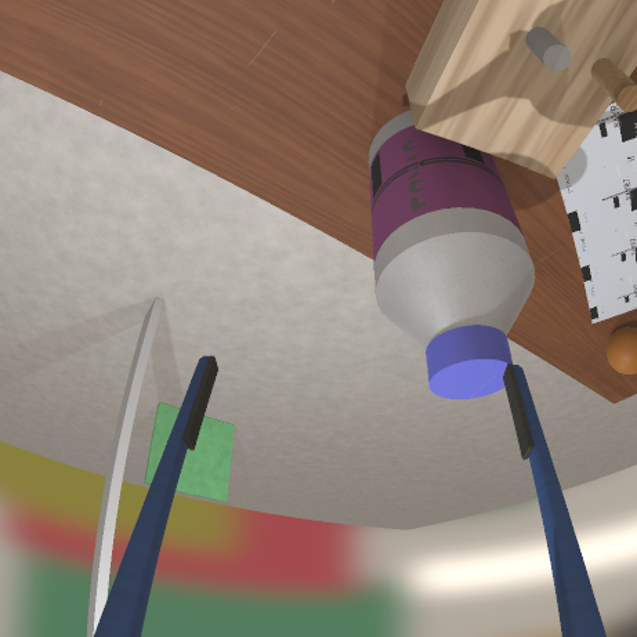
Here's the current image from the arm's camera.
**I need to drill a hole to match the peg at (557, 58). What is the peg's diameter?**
Around 10 millimeters.

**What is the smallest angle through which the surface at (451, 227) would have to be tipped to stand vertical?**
Around 1°.

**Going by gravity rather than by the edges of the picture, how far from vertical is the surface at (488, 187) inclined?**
Around 0°.

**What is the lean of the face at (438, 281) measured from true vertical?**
Around 36°.

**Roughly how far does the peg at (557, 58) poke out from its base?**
Around 18 millimeters.

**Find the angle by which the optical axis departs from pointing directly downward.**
Around 55°.

